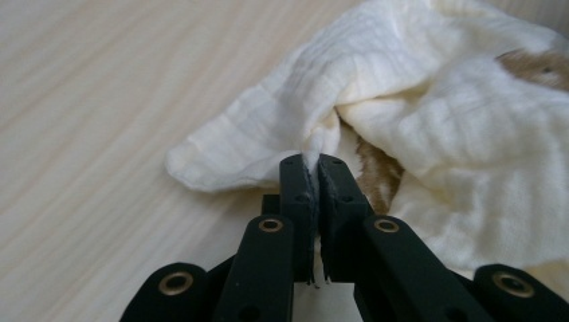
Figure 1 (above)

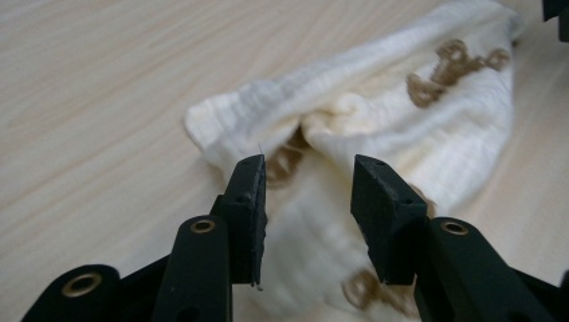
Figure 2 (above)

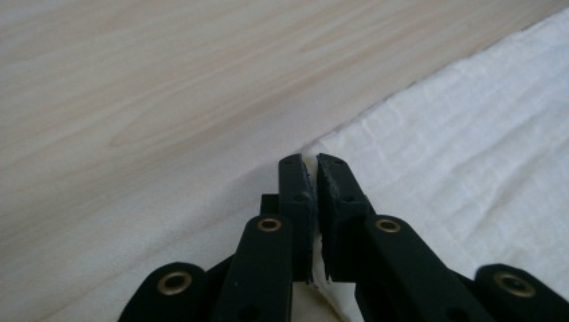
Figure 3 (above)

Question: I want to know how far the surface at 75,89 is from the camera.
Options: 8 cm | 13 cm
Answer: 13 cm

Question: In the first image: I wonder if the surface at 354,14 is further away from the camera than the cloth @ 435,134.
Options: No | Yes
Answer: Yes

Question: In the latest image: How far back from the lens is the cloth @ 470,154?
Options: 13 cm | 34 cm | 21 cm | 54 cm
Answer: 13 cm

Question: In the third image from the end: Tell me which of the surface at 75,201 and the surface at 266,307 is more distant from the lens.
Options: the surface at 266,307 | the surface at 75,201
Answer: the surface at 75,201

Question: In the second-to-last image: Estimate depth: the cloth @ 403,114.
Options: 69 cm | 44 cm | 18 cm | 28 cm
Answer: 18 cm

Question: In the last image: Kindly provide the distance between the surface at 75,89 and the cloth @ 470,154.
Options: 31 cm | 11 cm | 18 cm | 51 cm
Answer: 18 cm

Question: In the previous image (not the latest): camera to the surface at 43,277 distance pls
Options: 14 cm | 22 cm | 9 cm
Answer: 14 cm

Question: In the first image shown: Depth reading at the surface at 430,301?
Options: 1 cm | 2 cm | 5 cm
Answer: 5 cm

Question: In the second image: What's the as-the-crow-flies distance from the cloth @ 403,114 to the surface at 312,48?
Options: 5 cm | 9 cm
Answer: 9 cm

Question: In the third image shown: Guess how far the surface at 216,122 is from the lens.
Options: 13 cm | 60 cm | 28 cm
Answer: 13 cm

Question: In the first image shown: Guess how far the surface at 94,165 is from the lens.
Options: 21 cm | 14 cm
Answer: 14 cm

